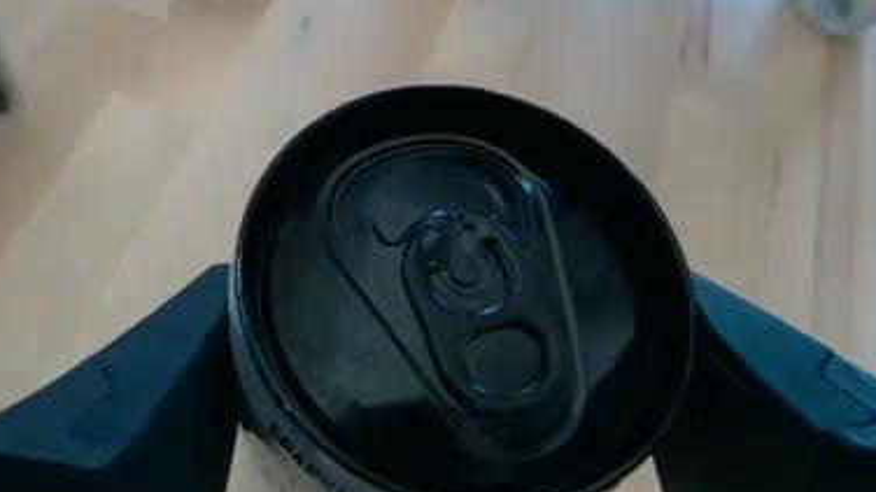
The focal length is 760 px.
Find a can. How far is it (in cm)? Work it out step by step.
Location: (462, 297)
Endpoints: (233, 354), (688, 291)
Size in the image = √((688 − 233)² + (354 − 291)²) = 459 px
Physical size ≈ 5.2 cm
Distance = focal length × physical size / size in the image = 760 × 5.2 / 459 = 8.6 cm
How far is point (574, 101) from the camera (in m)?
0.43
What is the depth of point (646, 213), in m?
0.09
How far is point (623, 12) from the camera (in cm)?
47.0
